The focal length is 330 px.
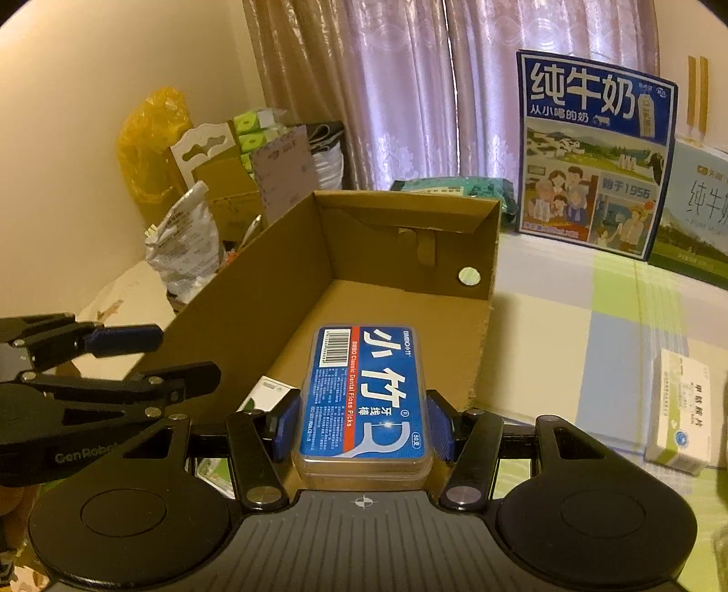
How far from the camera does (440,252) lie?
35.6cm

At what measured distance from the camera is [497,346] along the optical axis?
1.089 ft

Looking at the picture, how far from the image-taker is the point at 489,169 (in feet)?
4.197

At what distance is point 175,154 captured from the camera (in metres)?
1.030

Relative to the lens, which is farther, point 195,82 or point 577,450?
point 195,82

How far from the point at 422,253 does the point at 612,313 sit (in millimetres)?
246

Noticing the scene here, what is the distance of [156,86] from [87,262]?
84.1 centimetres

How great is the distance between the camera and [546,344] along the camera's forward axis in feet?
1.048

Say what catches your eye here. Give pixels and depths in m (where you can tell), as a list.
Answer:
- worktop [569, 328]: 0.329 m
- white medicine box [680, 412]
- floss pick case [364, 396]: 0.126 m
- cardboard box [405, 255]: 0.377 m

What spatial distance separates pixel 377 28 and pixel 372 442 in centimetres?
154.4

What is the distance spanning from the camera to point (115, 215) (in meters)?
1.141

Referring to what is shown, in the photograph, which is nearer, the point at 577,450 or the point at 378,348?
the point at 577,450

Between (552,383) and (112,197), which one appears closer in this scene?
(552,383)

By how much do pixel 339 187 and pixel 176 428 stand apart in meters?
1.506

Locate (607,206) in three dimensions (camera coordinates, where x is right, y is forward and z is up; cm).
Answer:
(34.3, 37.1, 15.3)

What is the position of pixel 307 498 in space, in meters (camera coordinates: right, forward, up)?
(-0.010, 0.057, -0.034)

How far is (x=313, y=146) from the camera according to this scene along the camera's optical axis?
1252 millimetres

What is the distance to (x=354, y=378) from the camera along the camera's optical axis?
0.132 meters
